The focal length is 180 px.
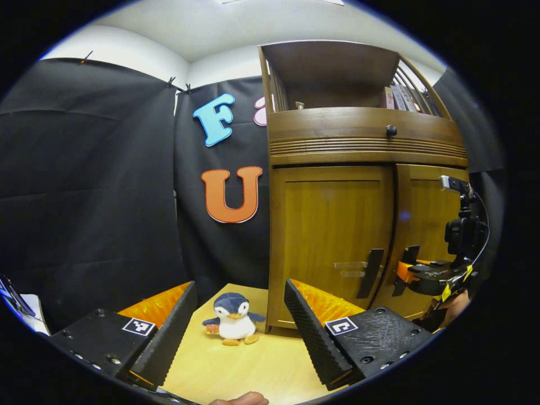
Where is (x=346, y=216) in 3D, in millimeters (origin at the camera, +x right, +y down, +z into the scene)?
(149, 30, 328)

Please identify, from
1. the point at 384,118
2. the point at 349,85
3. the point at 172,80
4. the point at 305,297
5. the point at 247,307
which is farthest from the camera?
the point at 172,80

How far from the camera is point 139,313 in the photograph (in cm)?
6.5

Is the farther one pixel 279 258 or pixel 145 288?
pixel 145 288

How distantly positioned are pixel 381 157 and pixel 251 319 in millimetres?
547

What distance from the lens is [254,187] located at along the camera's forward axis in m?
0.79

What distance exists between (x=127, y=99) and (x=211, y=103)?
44.4cm

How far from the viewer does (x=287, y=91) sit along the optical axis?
671 mm

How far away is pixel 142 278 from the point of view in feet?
1.86

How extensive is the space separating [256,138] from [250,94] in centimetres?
30.2

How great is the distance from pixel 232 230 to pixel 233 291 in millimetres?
340

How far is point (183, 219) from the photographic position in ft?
2.72

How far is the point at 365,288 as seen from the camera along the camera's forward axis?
30.9 centimetres

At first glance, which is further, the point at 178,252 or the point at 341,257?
the point at 178,252

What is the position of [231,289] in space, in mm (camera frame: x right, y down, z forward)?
(-175, 484, 770)

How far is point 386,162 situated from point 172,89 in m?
1.05

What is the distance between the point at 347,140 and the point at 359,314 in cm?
32.4

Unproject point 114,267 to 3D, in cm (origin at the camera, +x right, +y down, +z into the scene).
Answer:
(-59.6, 29.4, 46.2)

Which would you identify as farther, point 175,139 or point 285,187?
point 175,139

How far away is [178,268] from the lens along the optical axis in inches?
29.77

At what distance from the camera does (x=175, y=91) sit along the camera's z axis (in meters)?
0.71

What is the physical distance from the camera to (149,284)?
0.59 m

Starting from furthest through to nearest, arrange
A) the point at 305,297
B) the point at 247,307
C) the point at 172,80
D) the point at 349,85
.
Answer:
the point at 172,80 → the point at 349,85 → the point at 247,307 → the point at 305,297
